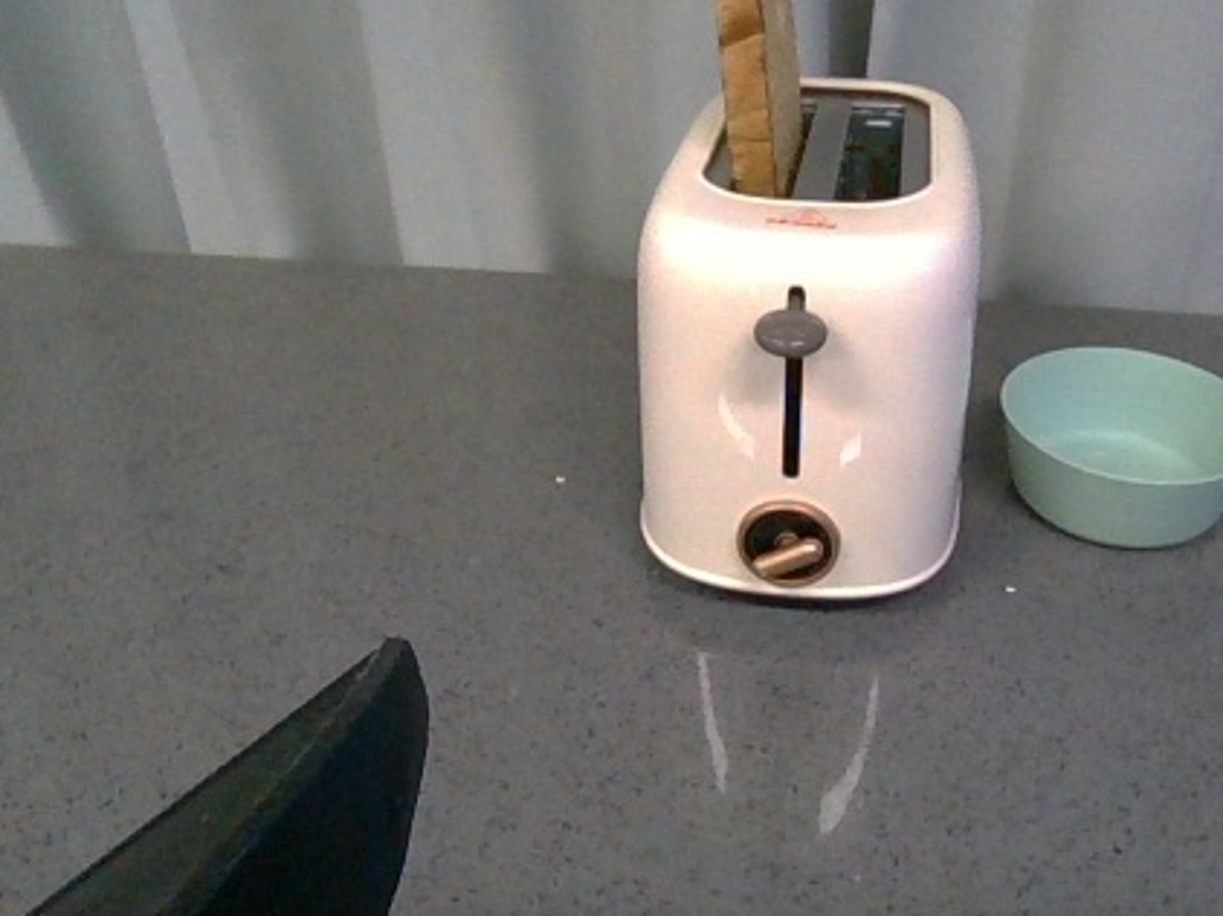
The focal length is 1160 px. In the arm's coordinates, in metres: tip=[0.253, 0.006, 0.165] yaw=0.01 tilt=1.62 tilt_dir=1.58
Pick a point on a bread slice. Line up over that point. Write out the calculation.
Bread slice: pixel (760, 24)
Spot straight below the gripper: below the image
Offset right in the image ≈ -0.011 m
Offset up in the image ≈ 0.369 m
Image right, in the arm's axes = (cos(yaw), sin(yaw)) = (cos(0.01), sin(0.01)) = (1.000, 0.010)
Image up, in the arm's axes = (-sin(yaw), cos(yaw)) = (-0.010, 1.000)
Move = offset right * image right + offset up * image up = -0.011 * (1.000, 0.010) + 0.369 * (-0.010, 1.000) = (-0.015, 0.369) m
Target = tip + move = (0.253, 0.006) + (-0.015, 0.369) = (0.238, 0.375) m
Length of the move = sqrt((-0.015)^2 + 0.369^2) = 0.369 m
Lined up before moving (within 0.02 m)? 0.369 >= 0.02, so no
